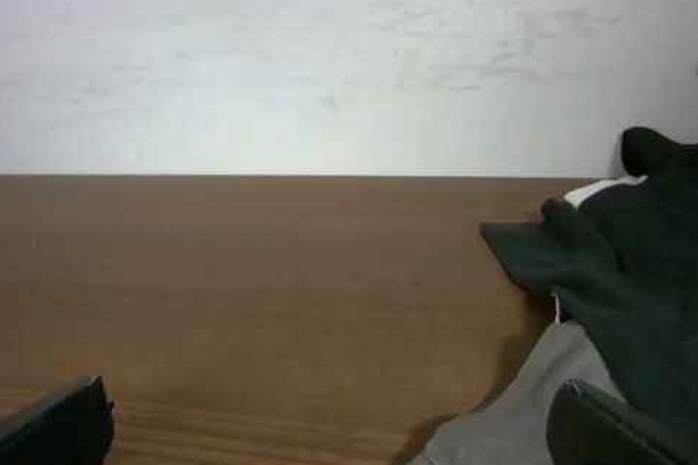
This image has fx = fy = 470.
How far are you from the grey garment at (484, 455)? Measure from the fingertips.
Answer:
206 mm.
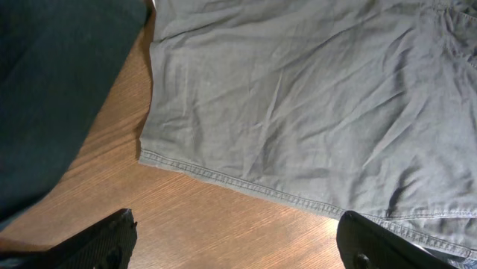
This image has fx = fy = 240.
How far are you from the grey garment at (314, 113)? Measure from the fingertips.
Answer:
232 mm.
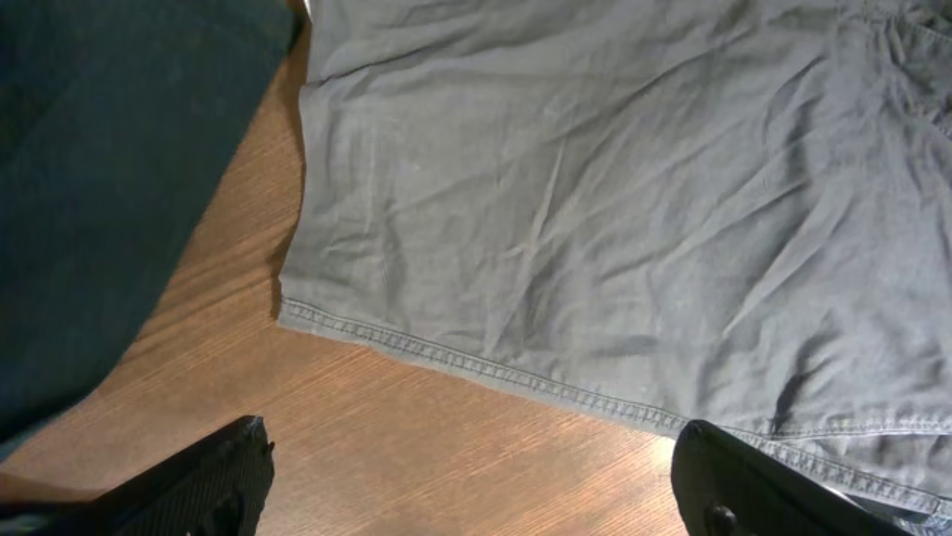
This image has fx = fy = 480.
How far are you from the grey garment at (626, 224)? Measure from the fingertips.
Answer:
232 mm.
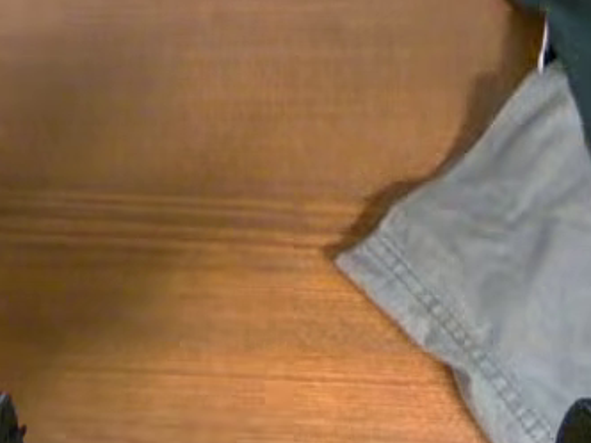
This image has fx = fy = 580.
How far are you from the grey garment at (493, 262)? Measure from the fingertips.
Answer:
235 mm.
